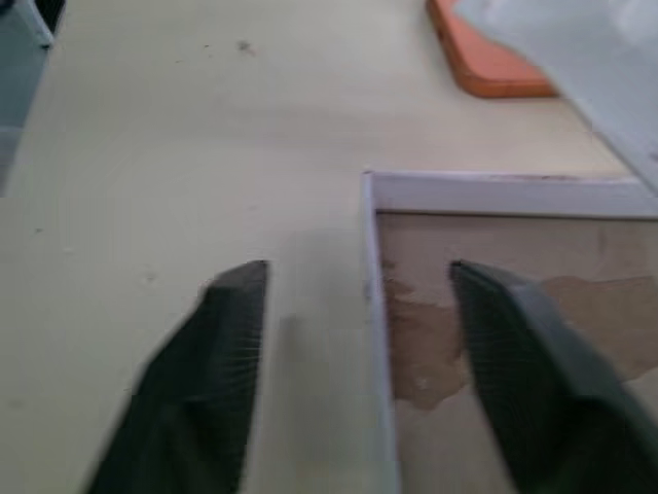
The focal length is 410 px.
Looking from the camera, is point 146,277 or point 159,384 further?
point 146,277

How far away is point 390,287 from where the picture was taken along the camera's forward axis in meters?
0.121

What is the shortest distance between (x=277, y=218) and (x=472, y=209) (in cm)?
6.5

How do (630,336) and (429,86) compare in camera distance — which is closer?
(630,336)

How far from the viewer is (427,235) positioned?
0.132 metres

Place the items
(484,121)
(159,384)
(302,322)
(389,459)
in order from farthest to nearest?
(484,121) → (302,322) → (389,459) → (159,384)

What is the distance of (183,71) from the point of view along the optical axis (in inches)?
6.50

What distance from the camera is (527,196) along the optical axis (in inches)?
5.22

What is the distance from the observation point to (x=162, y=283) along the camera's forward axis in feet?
0.386

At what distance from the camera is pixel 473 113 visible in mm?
163

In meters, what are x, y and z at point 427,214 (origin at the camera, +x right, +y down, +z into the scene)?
(0.035, -0.011, 0.136)

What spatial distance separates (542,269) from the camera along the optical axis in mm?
132

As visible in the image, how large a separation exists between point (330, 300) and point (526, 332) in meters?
0.059

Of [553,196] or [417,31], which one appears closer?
[553,196]

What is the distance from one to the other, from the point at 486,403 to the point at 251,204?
0.090 metres

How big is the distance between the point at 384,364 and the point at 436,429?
0.84 inches

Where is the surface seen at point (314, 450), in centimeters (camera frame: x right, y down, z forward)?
(-0.2, 4.7, 9.2)

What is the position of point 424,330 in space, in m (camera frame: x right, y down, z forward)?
(0.028, 0.024, 0.115)

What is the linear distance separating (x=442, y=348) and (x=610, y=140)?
2.50 inches

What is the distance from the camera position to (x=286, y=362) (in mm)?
104

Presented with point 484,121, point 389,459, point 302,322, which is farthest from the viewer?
point 484,121

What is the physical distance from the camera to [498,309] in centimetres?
7.4

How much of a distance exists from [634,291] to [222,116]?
15.5cm
